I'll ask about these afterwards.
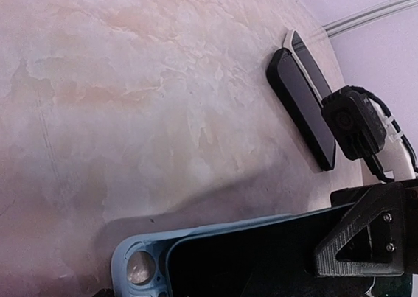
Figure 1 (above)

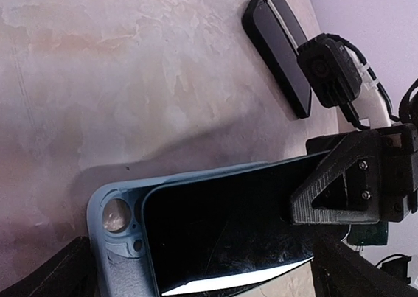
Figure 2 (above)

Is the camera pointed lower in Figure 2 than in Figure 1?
yes
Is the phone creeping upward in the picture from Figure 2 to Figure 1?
no
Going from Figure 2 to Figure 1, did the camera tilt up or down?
up
